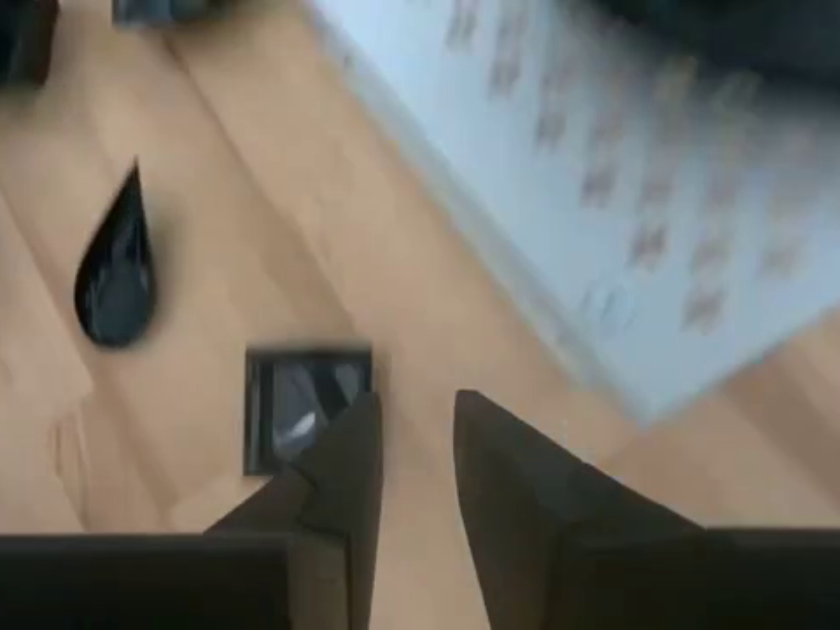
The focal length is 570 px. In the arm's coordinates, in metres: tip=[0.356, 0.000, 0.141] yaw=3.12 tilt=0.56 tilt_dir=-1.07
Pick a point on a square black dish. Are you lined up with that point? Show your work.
Square black dish: pixel (307, 382)
Where the gripper would land: (492, 400)
Gap right in the picture ≈ -0.085 m
Gap up in the picture ≈ 0.008 m
Picture right, in the arm's axes = (cos(yaw), sin(yaw)) = (cos(3.12), sin(3.12)) = (-1.000, 0.022)
Picture up, in the arm's axes = (-sin(yaw), cos(yaw)) = (-0.022, -1.000)
Move = gap right × picture right + gap up × picture up = -0.085 × (-1.000, 0.022) + 0.008 × (-0.022, -1.000) = (0.085, -0.010) m
New position = tip + move = (0.356, 0.000) + (0.085, -0.010) = (0.441, -0.010) m
Length of the move = √(0.085² + (-0.010)²) = 0.086 m
Lined up (within 0.02 m)? 0.086 ≥ 0.02, so no
